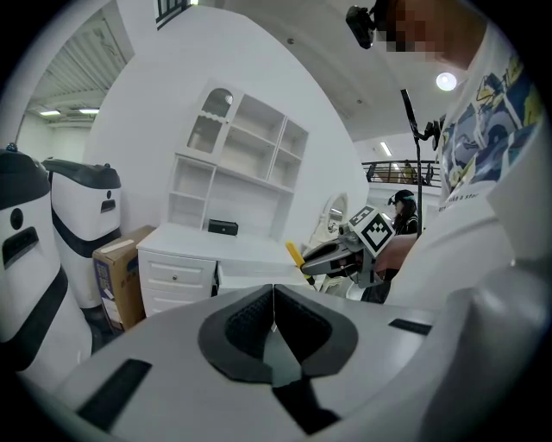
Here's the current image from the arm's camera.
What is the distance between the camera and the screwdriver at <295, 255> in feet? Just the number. 0.8
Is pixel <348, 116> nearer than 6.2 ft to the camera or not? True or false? false
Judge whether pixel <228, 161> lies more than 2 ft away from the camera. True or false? true
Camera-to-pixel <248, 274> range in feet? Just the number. 2.4
